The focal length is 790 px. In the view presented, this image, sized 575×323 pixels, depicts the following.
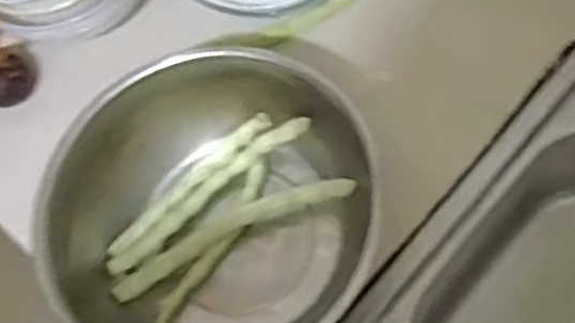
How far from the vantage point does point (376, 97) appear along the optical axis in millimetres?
799

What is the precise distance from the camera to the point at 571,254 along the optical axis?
938 millimetres

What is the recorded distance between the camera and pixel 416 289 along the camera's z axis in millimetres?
699

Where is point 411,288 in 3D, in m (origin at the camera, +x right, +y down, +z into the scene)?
(0.110, 0.111, 0.698)

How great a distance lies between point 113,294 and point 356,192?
0.221m

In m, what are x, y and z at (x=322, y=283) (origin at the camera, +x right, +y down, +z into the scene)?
(0.032, 0.105, 0.702)

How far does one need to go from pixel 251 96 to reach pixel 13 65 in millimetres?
229

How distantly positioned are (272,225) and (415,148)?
0.175 meters

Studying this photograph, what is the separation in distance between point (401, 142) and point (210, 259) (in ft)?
0.732

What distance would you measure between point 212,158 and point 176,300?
0.128 m

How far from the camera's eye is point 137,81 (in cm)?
69.6

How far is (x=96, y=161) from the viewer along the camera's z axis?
71.0cm

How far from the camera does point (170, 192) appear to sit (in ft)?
2.421

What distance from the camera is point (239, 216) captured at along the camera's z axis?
725mm

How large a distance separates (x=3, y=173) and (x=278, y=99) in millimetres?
356

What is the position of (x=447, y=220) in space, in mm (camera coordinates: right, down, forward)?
(145, 53, 708)

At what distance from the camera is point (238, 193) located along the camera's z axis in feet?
2.413

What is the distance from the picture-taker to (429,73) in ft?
2.645
